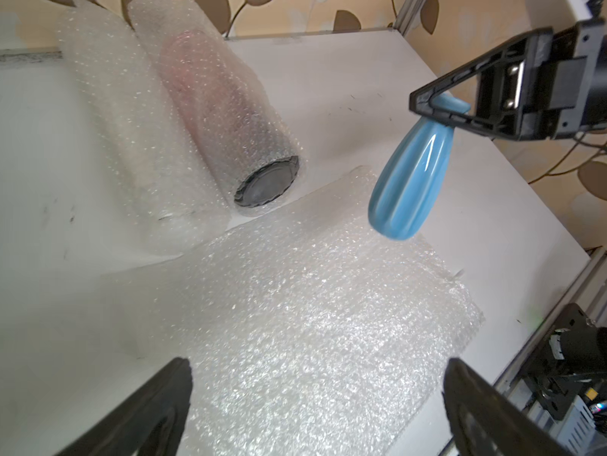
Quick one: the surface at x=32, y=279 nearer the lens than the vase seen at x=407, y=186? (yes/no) No.
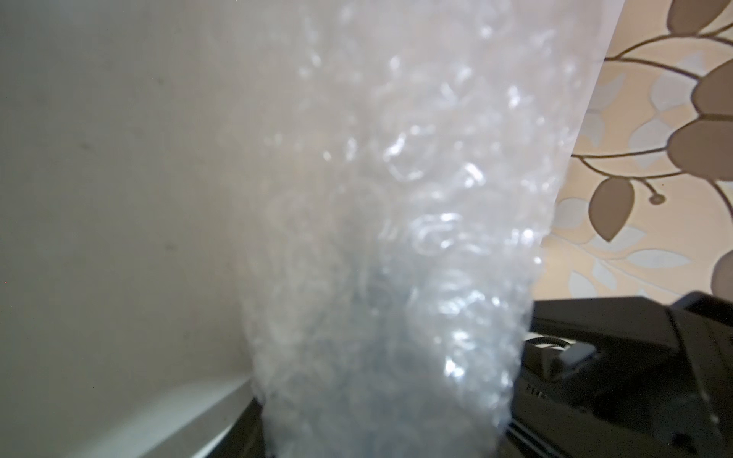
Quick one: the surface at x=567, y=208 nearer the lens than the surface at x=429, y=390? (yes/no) No.
